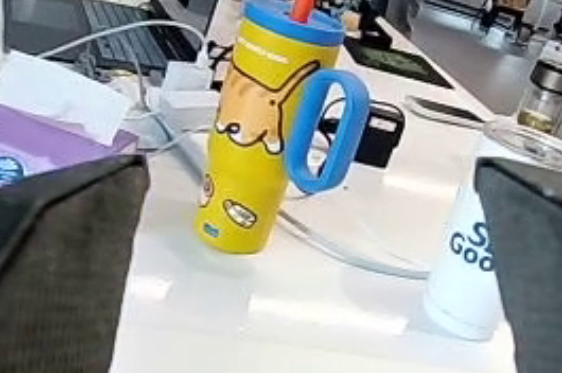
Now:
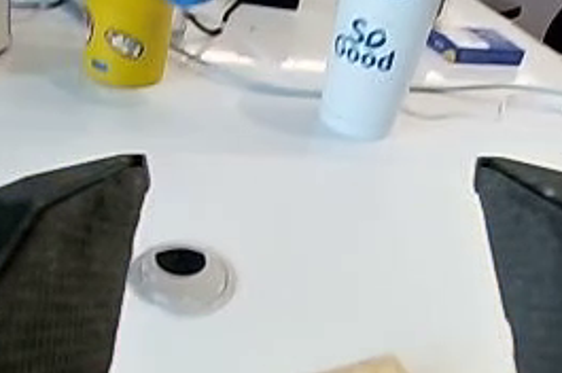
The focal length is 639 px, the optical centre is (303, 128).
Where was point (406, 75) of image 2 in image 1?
hidden
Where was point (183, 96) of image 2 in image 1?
[286, 266]
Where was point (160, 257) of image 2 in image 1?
out of view
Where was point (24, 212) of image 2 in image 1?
on the gripper
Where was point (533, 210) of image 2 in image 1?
on the gripper
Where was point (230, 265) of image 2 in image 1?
out of view
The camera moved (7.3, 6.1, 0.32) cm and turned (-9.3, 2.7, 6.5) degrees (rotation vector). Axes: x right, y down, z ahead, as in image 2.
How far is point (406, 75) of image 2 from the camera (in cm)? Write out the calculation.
Same point in image 1: hidden, so can't triangulate
Depth by eye ≈ 53.8 cm
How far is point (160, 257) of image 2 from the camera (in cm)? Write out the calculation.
Same point in image 1: out of view, so can't triangulate
Depth by eye ≈ 36.1 cm
